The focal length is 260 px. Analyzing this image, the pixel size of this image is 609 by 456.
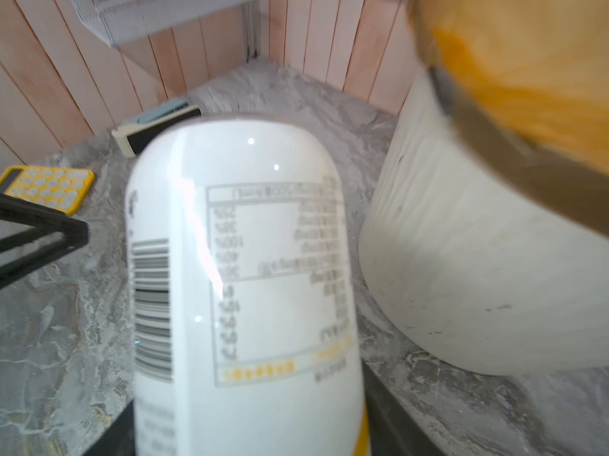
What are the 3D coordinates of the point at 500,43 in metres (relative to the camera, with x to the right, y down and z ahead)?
(0.077, -0.070, 0.116)

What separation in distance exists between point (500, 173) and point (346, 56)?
20.74 inches

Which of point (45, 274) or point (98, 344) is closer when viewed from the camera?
point (98, 344)

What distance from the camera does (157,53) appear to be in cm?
50.9

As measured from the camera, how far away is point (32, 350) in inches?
8.98

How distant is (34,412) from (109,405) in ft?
0.23

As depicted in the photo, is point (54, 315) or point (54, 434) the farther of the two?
point (54, 315)

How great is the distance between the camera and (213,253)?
5.3cm

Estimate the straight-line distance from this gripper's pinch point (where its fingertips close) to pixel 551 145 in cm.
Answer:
13.5

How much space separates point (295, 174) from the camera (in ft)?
0.20

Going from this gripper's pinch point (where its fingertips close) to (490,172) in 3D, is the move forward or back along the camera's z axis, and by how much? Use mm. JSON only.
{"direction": "forward", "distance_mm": 46}

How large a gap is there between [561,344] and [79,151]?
0.62 metres

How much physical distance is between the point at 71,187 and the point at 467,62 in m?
0.47

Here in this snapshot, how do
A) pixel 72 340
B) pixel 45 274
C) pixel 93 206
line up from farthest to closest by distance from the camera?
1. pixel 93 206
2. pixel 45 274
3. pixel 72 340

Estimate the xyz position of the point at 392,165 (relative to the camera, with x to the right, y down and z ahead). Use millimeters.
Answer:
(70, -49, 226)

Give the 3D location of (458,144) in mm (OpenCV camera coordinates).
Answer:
(78, -41, 147)

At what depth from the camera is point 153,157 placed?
5.7cm

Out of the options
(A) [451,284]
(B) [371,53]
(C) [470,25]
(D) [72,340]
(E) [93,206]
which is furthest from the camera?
(B) [371,53]

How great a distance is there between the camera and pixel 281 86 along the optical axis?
22.05 inches

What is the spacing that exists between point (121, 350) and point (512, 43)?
0.35 m

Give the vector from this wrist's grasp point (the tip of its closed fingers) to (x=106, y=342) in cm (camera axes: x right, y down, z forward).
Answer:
(-19.4, 6.7, 14.9)

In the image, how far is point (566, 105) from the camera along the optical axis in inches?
4.15

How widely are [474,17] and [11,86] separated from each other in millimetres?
631

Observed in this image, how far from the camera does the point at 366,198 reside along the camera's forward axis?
1.307 ft

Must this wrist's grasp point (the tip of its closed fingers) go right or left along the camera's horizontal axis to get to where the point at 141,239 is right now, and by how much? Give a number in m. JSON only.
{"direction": "left", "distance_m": 0.022}

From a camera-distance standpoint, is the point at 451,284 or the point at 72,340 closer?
the point at 451,284

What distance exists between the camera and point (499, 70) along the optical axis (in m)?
0.12
